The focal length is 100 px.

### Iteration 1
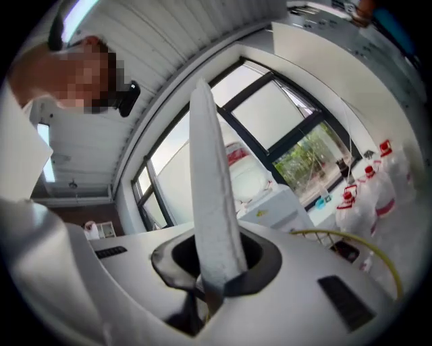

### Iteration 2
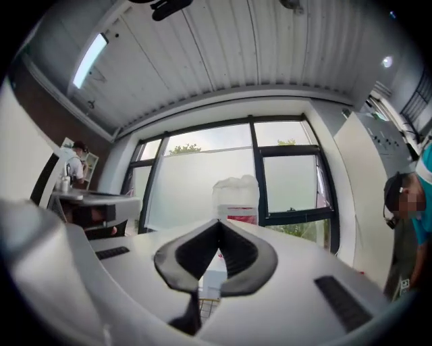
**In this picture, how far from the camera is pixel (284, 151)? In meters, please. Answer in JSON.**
{"value_m": 1.14}

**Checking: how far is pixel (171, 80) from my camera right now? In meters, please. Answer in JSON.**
{"value_m": 1.18}

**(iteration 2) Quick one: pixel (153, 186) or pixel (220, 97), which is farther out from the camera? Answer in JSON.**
{"value": "pixel (153, 186)"}

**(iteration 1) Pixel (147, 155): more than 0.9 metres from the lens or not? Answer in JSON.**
{"value": true}

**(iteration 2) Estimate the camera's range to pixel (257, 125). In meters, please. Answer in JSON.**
{"value_m": 1.47}

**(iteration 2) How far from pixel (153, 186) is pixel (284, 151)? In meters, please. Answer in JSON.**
{"value_m": 2.02}

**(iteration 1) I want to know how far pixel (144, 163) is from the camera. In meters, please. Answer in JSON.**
{"value_m": 1.85}

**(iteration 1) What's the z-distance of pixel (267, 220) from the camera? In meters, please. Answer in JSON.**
{"value_m": 0.37}

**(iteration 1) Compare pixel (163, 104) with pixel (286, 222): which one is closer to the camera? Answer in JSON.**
{"value": "pixel (286, 222)"}

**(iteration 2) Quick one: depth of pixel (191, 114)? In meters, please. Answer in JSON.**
{"value_m": 1.52}

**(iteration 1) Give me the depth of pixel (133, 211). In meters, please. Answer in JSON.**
{"value_m": 1.76}

